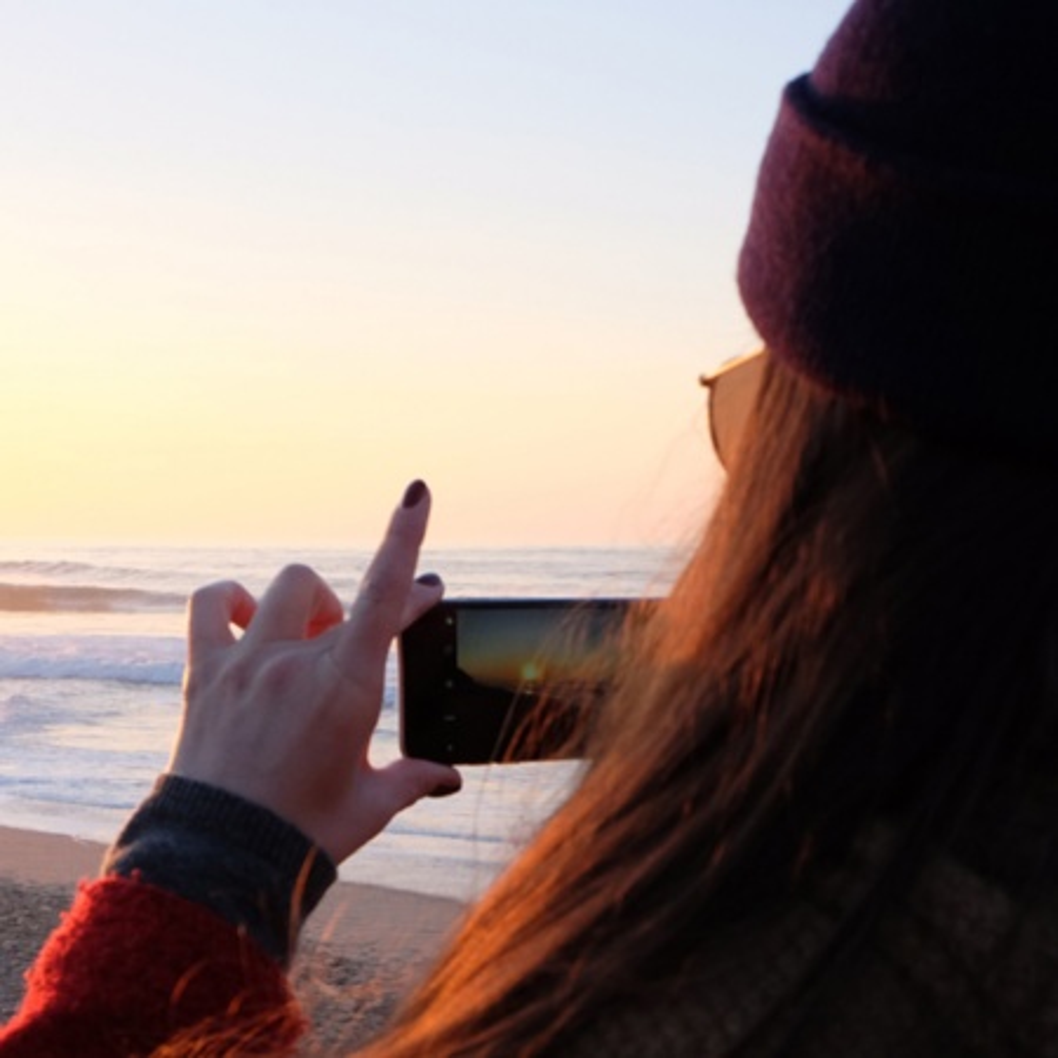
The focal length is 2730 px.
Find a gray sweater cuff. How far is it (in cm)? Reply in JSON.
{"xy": [224, 859], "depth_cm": 100.9}
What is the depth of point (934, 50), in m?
0.84
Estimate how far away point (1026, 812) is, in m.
0.82
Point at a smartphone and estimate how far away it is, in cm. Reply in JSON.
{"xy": [506, 678], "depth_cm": 128.4}
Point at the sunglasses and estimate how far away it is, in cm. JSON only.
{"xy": [732, 403], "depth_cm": 102.5}
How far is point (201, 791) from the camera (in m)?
1.02
